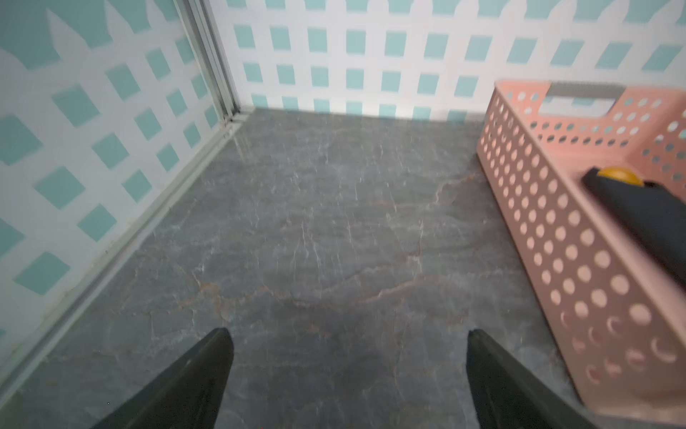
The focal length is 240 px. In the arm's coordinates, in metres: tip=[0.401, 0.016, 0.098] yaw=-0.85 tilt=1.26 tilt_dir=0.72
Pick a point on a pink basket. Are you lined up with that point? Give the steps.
Pink basket: pixel (611, 298)
Spot straight below the gripper: (344, 395)
Error right in the image ≈ 0.146 m
Error up in the image ≈ 0.029 m
Image right, in the arm's axes = (cos(yaw), sin(yaw)) = (cos(-0.85), sin(-0.85)) = (0.660, -0.751)
Image up, in the arm's axes = (-sin(yaw), cos(yaw)) = (0.751, 0.660)
Move = error right × image right + error up × image up = 0.146 × (0.660, -0.751) + 0.029 × (0.751, 0.660) = (0.118, -0.091) m
New position = tip + move = (0.401, 0.016) + (0.118, -0.091) = (0.519, -0.075) m
Length of the move = √(0.118² + (-0.091)²) = 0.149 m
Lined up (within 0.02 m)? 0.149 ≥ 0.02, so no
